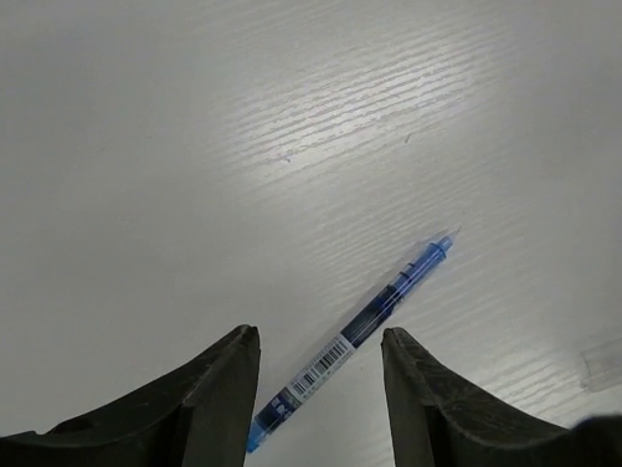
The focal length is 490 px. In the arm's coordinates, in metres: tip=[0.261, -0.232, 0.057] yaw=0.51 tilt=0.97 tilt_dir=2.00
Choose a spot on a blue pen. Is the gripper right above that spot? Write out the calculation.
Blue pen: pixel (340, 349)
Going straight down, the gripper lands at: (309, 332)
Error right in the image ≈ 0.012 m
Error up in the image ≈ -0.007 m
Image right, in the arm's axes = (cos(yaw), sin(yaw)) = (cos(0.51), sin(0.51)) = (0.873, 0.488)
Image up, in the arm's axes = (-sin(yaw), cos(yaw)) = (-0.488, 0.873)
Move = error right · image right + error up · image up = 0.012 · (0.873, 0.488) + (-0.007) · (-0.488, 0.873) = (0.014, 0.000) m
New position = tip + move = (0.261, -0.232) + (0.014, 0.000) = (0.275, -0.232) m
Distance to move = √(0.014² + 0.000²) = 0.014 m
Lined up (within 0.02 m)? 0.014 < 0.02, so yes
